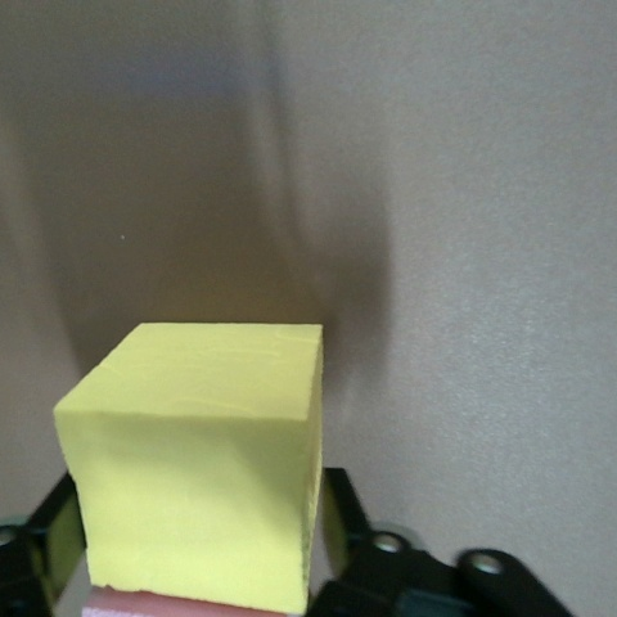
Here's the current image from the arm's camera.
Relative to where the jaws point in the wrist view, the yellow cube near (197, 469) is 1.1in up.
